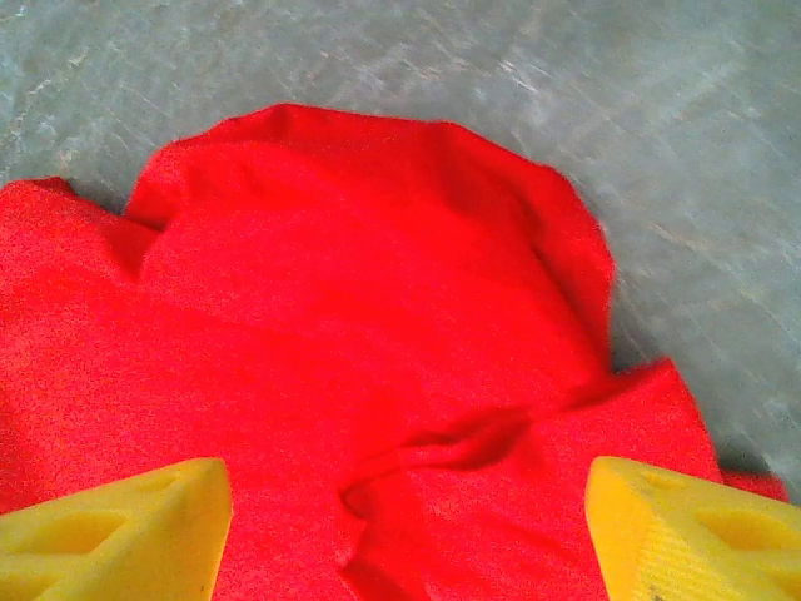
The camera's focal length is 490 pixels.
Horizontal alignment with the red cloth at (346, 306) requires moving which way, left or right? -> Left.
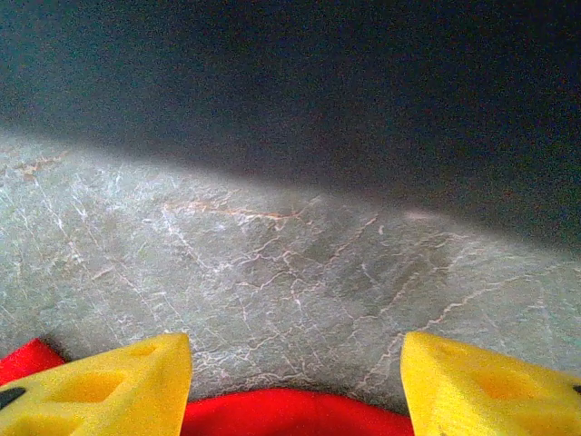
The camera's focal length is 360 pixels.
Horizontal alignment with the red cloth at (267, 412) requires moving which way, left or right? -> Left.
